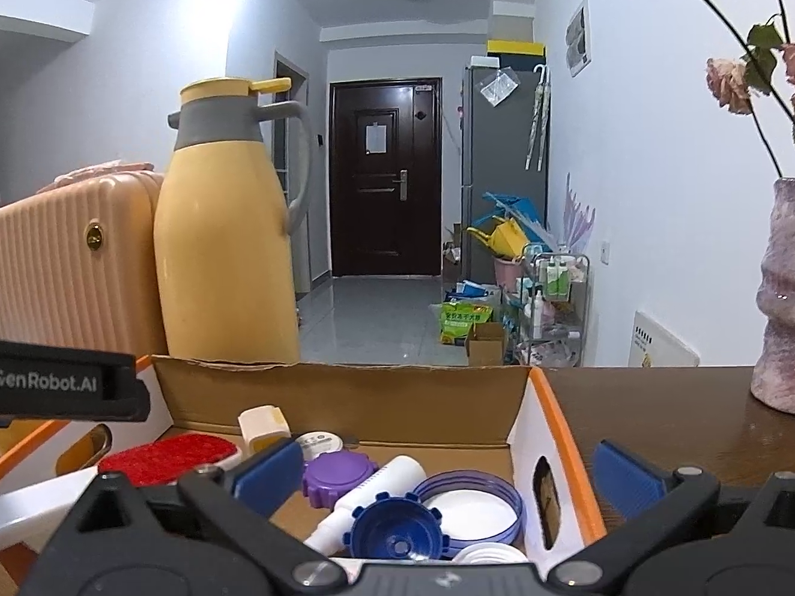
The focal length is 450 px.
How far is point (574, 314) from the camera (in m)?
1.954
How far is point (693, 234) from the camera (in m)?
1.006
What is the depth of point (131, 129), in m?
2.162
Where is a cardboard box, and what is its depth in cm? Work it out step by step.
Position in the image: (486, 338)
Edge pixels: (465, 344), (505, 344)
Size in the image = 505 - 465 = 40 px
Actual size ≈ 18.5 cm
Distance = focal length * actual size / size in the image = 450 * 18.5 / 40 = 208.1 cm
